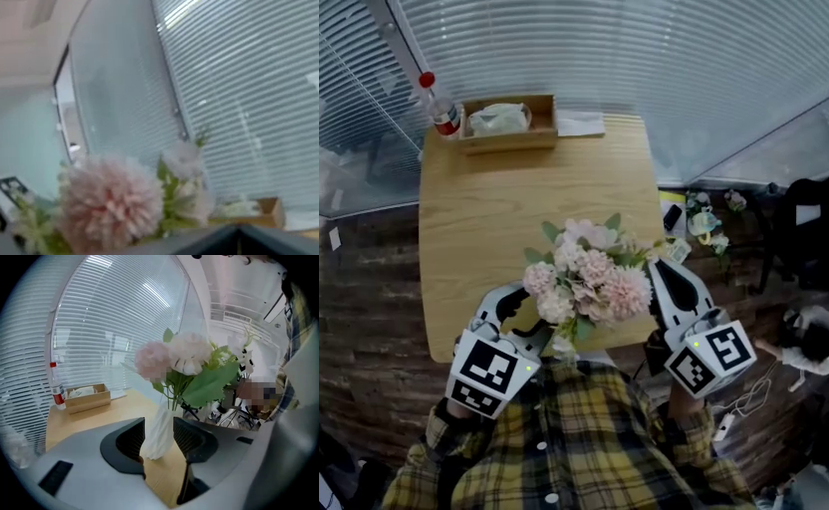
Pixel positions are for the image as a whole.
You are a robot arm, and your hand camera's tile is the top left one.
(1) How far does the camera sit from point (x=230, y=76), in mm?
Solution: It's about 508 millimeters away.
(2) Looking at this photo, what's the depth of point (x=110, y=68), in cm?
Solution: 104.3 centimeters from the camera.
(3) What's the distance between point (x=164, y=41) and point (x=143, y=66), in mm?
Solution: It's about 155 millimeters.
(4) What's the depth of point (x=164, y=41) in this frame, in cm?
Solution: Point (x=164, y=41) sits about 71.6 centimeters away.
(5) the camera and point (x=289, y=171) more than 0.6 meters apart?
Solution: no
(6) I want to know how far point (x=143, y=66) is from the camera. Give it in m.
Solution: Roughly 0.815 meters from the viewpoint.
